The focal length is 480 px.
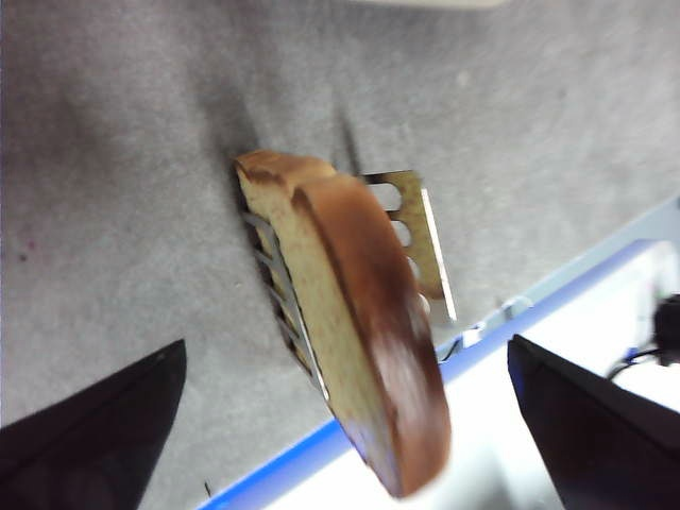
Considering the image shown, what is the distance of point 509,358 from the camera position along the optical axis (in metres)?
0.107

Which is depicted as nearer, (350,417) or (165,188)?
(350,417)

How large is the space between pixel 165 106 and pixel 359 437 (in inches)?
6.64

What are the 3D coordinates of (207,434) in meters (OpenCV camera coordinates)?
(-0.070, 0.089, 0.240)

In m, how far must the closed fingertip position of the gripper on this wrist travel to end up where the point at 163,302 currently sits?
0.123

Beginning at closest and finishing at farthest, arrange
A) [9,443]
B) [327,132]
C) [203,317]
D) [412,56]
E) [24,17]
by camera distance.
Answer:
[9,443] < [24,17] < [203,317] < [327,132] < [412,56]

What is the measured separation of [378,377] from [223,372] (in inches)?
6.26

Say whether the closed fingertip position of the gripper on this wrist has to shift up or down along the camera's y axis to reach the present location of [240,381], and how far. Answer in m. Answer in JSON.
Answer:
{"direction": "down", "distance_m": 0.038}

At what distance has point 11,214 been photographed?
0.188 meters

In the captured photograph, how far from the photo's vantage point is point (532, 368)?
0.096 meters

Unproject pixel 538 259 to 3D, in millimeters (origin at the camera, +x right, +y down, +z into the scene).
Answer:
(143, 3, 365)

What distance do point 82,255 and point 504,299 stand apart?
0.269 m

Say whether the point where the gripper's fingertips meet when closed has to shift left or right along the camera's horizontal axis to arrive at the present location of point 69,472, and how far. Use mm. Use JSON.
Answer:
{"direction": "left", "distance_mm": 31}

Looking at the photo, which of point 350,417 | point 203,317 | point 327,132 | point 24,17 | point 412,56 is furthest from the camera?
point 412,56

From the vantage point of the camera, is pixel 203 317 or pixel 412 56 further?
pixel 412 56

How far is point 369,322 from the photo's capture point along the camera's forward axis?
0.329 ft

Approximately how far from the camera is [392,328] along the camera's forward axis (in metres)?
0.100

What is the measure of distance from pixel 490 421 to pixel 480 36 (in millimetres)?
269

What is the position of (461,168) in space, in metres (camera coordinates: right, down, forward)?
(0.074, -0.057, 0.314)

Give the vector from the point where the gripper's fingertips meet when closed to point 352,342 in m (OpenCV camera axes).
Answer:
(0.001, -0.007, -0.025)

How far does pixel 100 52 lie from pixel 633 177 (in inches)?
16.43

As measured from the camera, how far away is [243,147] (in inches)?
9.25

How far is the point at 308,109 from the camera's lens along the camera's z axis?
0.252 metres

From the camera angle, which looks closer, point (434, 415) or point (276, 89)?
point (434, 415)

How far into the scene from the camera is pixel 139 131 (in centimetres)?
21.0

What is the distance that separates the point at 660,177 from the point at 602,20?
0.522 ft

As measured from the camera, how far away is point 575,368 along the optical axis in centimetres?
8.8
